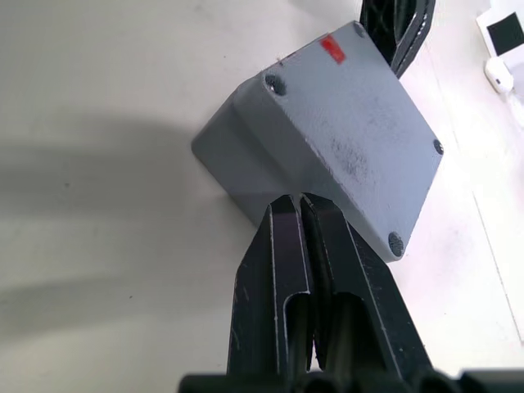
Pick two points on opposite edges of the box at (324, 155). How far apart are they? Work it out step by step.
Actual size ~ 7.3 cm
Endpoints: (263, 69), (398, 259)
Apparent size = sqrt((398 - 263)**2 + (259 - 69)**2) = 233 px
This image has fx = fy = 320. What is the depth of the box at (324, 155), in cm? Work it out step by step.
Depth = focal length * actual size / apparent size = 320 * 7.3 / 233 = 10.0 cm
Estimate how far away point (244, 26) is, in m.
0.16
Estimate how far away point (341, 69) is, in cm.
12.0
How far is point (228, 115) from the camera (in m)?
0.10
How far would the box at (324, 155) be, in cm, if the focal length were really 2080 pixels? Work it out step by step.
Depth = focal length * actual size / apparent size = 2080 * 7.3 / 233 = 65.2 cm
